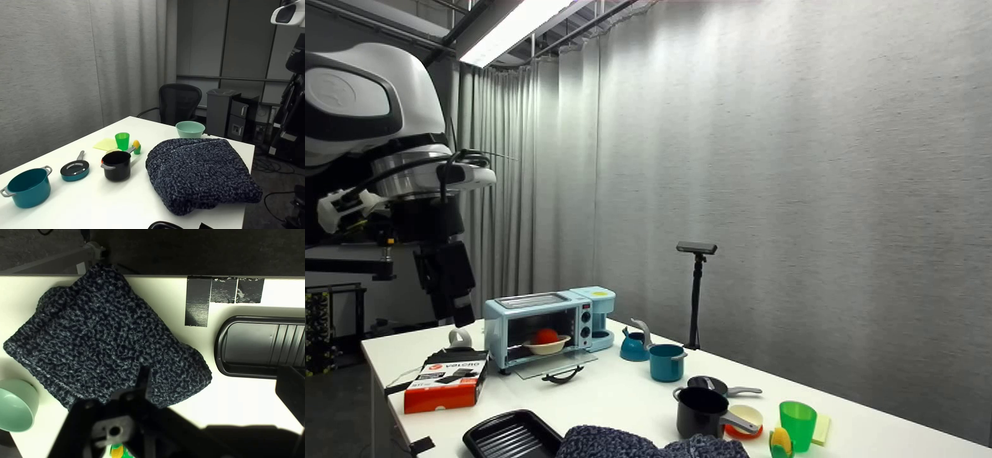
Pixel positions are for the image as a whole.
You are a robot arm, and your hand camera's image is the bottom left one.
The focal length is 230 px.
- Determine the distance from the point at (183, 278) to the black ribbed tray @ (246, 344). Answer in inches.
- roughly 7.9 inches
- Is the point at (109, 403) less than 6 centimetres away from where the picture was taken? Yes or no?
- No.
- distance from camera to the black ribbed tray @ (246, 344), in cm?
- 50.9 centimetres or so.
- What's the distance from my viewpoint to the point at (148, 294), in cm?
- Somewhere near 50.3 centimetres.
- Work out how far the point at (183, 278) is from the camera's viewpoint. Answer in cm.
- 47.3 centimetres from the camera.
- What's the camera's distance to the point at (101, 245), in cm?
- Around 129.5 centimetres.
